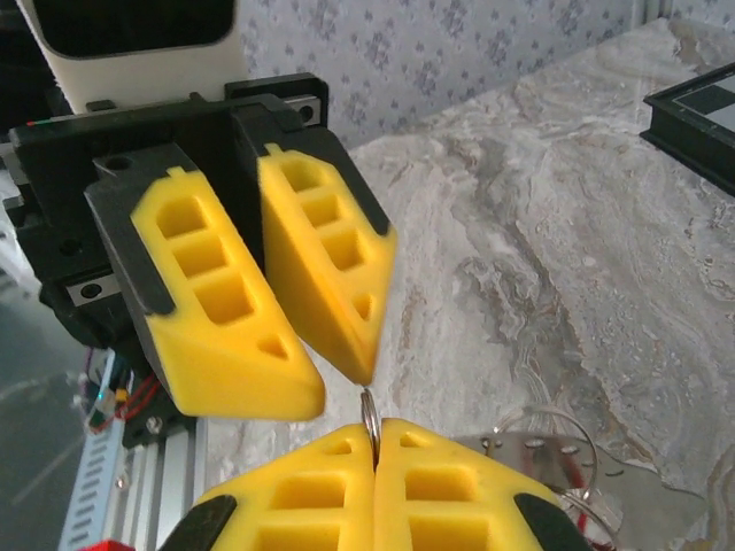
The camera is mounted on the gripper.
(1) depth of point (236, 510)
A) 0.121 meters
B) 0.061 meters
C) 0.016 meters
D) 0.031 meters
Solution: B)
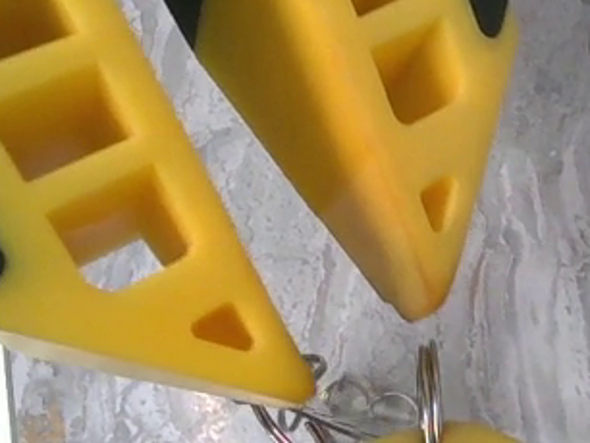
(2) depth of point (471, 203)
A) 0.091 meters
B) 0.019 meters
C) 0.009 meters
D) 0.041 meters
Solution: A)
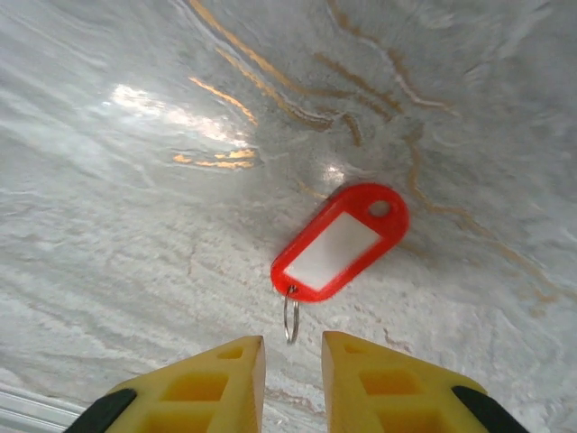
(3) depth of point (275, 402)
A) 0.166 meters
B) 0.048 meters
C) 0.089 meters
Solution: A)
